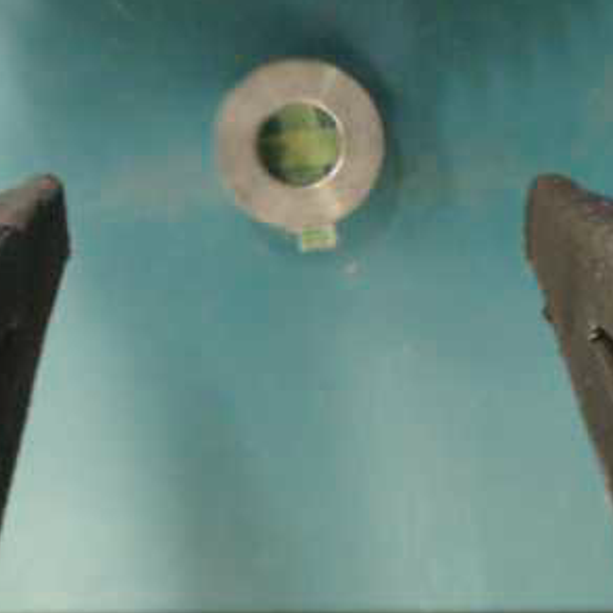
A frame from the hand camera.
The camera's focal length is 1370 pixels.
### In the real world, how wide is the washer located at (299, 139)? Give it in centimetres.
around 2.3 cm

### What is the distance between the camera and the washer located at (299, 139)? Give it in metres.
around 0.190 m

